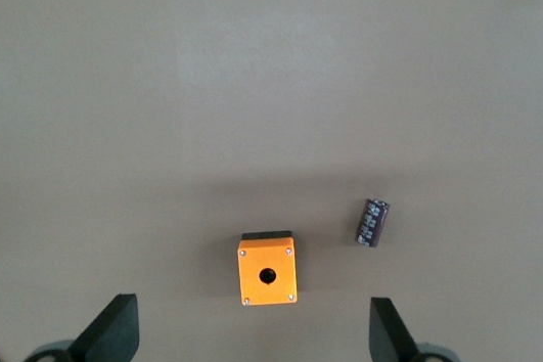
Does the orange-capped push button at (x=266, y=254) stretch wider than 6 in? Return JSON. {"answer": false}
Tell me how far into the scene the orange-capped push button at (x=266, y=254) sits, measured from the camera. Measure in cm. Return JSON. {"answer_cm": 50.4}
